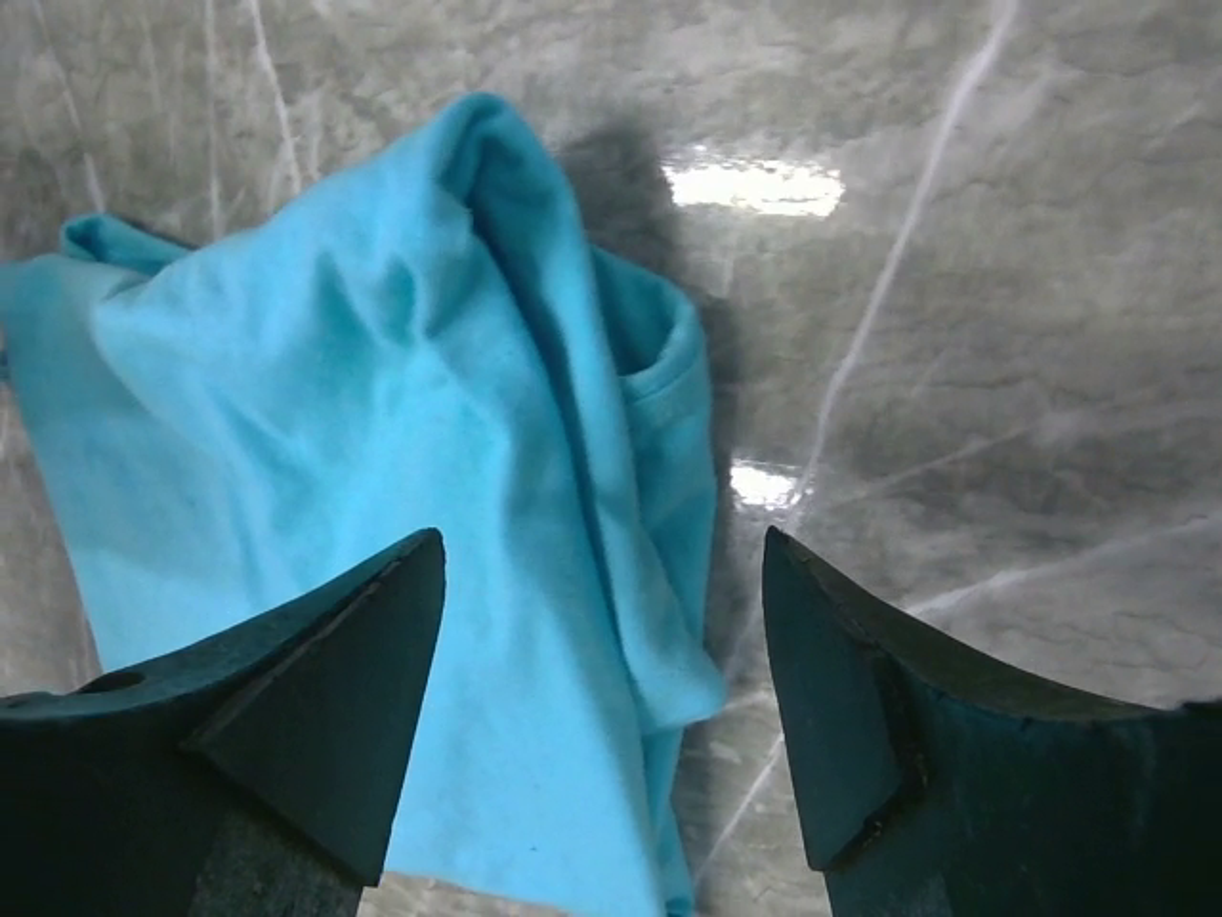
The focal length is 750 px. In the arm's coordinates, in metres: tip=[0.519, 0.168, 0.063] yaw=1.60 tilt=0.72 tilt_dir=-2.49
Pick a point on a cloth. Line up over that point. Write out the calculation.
Cloth: at (401, 358)
Spot straight below the gripper: (643, 515)
Offset right in the image: about -0.054 m
Offset up in the image: about 0.032 m
Image right, in the arm's axes = (cos(yaw), sin(yaw)) = (cos(1.60), sin(1.60)) = (-0.029, 1.000)
Image up, in the arm's axes = (-sin(yaw), cos(yaw)) = (-1.000, -0.029)
Move = offset right * image right + offset up * image up = -0.054 * (-0.029, 1.000) + 0.032 * (-1.000, -0.029) = (-0.030, -0.055) m
Goal = tip + move = (0.519, 0.168) + (-0.030, -0.055) = (0.489, 0.113) m
Distance to move = sqrt((-0.030)^2 + (-0.055)^2) = 0.063 m
Already lined up (within 0.02 m)? 0.063 >= 0.02, so no
